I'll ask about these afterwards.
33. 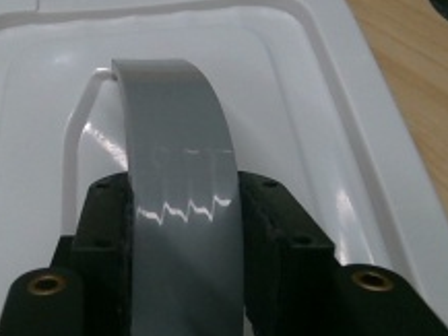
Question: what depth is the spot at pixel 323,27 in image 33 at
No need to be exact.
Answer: 0.18 m.

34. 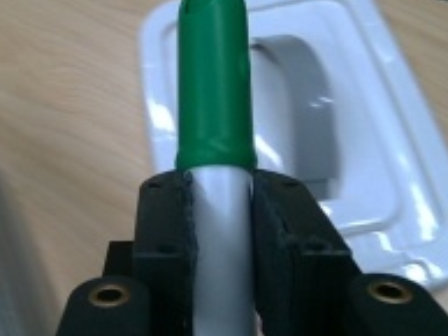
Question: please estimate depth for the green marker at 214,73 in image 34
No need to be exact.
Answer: 0.10 m.

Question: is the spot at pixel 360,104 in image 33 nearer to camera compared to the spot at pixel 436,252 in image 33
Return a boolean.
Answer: False

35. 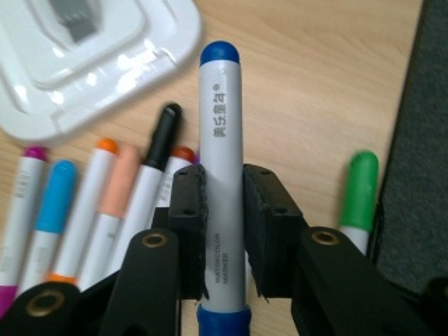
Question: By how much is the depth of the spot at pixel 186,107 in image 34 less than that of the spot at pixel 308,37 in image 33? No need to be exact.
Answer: 0.08 m.

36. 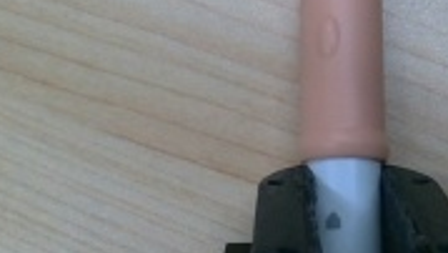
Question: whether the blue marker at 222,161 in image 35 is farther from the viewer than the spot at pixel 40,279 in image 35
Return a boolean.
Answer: False

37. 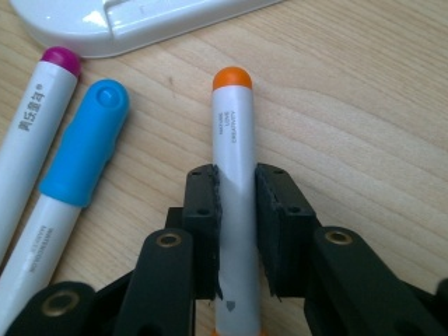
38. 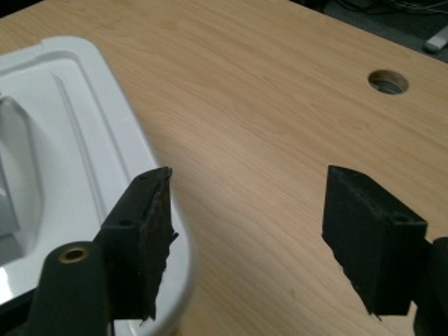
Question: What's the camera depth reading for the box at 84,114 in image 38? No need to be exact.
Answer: 0.22 m.

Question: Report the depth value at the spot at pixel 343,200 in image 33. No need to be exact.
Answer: 0.15 m.

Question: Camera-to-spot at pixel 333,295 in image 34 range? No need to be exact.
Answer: 0.07 m.

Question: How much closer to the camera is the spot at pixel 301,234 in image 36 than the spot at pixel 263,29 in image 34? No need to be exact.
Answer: 0.29 m.

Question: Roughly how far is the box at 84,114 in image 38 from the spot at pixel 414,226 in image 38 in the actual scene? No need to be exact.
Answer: 0.21 m.

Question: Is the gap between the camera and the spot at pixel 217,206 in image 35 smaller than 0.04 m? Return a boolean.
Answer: False

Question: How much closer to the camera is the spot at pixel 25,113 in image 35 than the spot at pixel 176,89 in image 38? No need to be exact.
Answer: 0.21 m.

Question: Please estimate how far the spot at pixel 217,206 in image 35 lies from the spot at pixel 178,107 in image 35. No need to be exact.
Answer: 0.12 m.

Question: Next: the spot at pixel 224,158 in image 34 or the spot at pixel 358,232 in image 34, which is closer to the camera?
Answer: The spot at pixel 224,158 in image 34.

